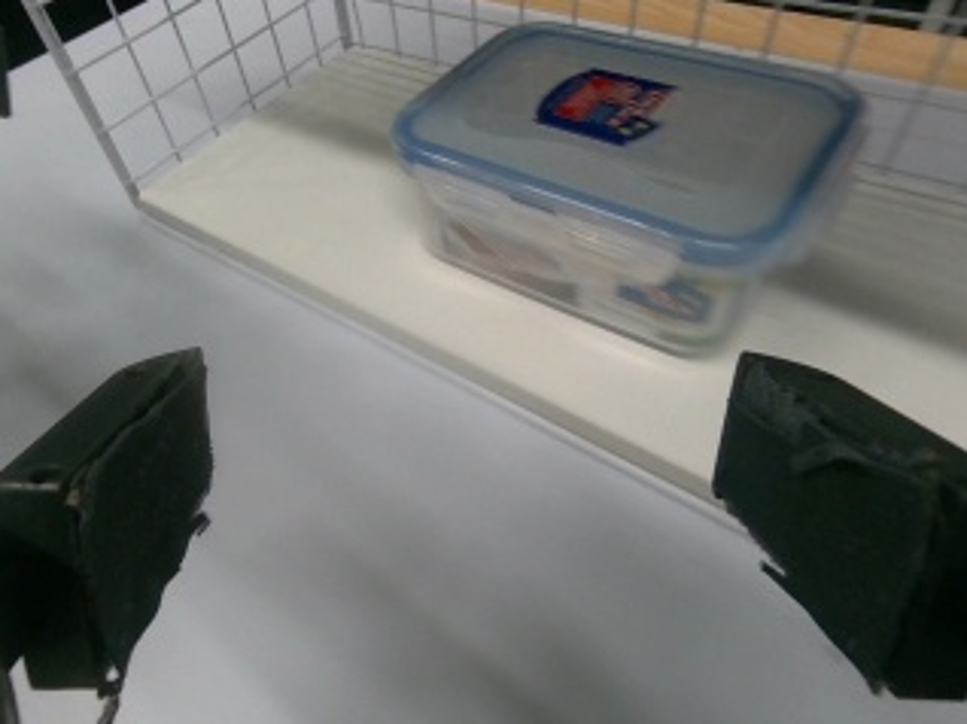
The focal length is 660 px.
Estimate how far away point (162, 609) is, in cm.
18.6
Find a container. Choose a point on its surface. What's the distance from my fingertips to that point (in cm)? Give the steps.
Where the fingertips would meet: pixel (449, 396), depth ≈ 11.2 cm
Container: pixel (627, 165), depth ≈ 18.3 cm
Forward = object depth - fingertip depth = 18.3 - 11.2 = 7.1 cm
Right of the fingertips ≈ 5.5 cm
Down from the fingertips ≈ -6.0 cm
Total distance = √(forward² + right² + down²) = √(7.1² + 5.5² + (-6.0)²) = 10.8 cm
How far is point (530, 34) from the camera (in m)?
0.24
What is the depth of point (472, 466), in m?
0.20
